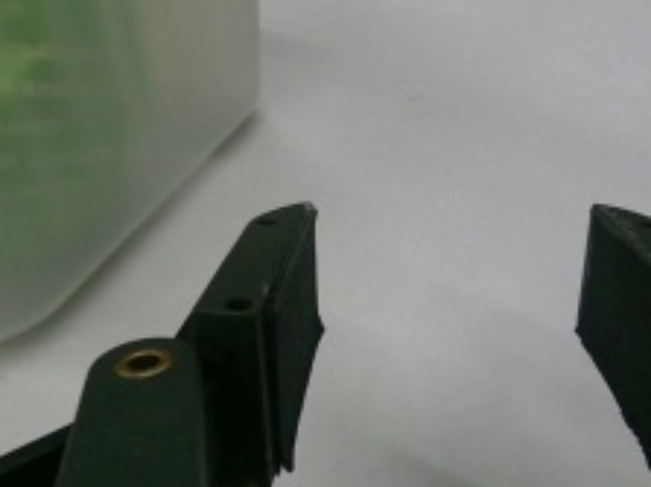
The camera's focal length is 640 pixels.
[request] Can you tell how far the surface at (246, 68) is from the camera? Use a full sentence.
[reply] The surface at (246, 68) sits 197mm from the camera.
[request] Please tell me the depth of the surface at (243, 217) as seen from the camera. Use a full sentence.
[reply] The surface at (243, 217) appears at a camera distance of 188mm.
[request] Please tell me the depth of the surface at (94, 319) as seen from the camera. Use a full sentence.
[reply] By my estimate, the surface at (94, 319) is 164mm from the camera.
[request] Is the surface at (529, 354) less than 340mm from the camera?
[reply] Yes.
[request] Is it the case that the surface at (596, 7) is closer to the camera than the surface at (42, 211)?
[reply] No.
